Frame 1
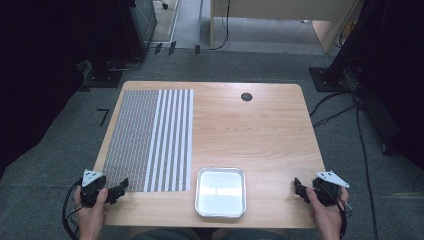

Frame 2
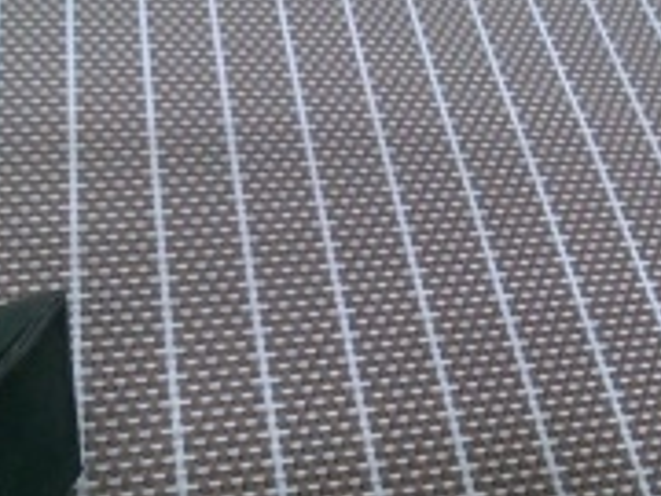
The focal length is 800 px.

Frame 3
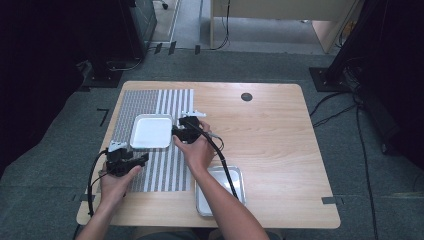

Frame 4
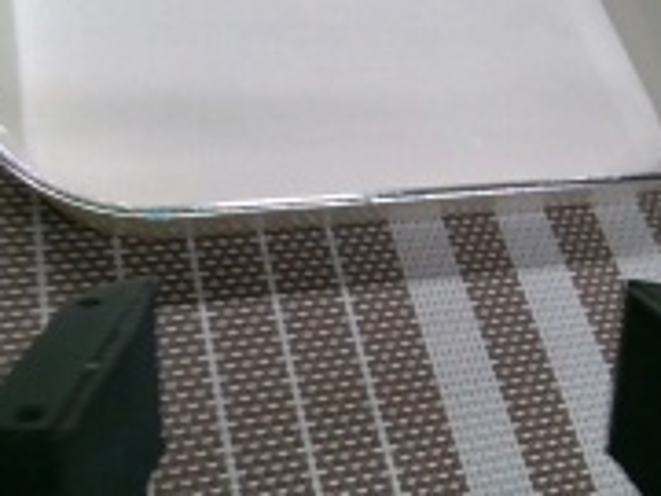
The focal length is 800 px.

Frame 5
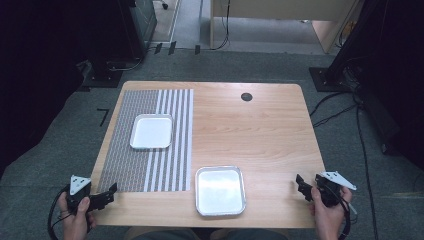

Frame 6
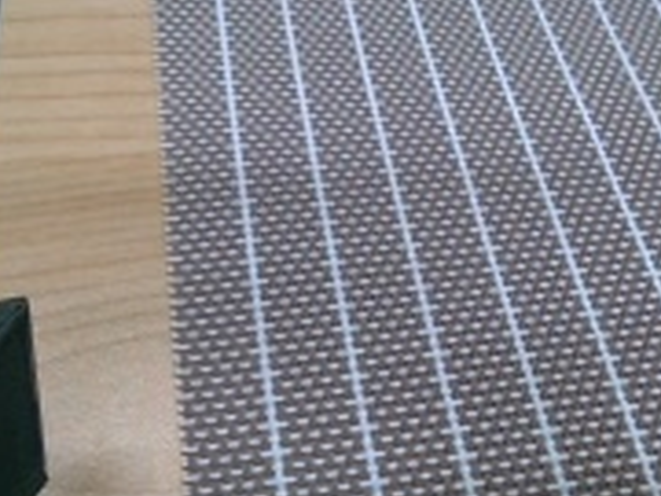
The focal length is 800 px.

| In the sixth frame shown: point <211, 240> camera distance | 12.8 cm |
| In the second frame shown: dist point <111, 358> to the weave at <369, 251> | 4.2 cm |
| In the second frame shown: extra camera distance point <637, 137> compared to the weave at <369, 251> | 2.1 cm |
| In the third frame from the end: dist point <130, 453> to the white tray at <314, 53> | 10.8 cm |
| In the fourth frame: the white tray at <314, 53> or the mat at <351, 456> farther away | the white tray |
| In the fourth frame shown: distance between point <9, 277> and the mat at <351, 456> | 6.3 cm |
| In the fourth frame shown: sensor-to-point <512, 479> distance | 13.1 cm |
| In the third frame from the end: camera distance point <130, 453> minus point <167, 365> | -4.5 cm |
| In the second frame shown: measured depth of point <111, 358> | 11.0 cm |
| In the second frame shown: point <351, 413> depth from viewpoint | 11.1 cm |
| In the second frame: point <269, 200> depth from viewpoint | 12.8 cm |
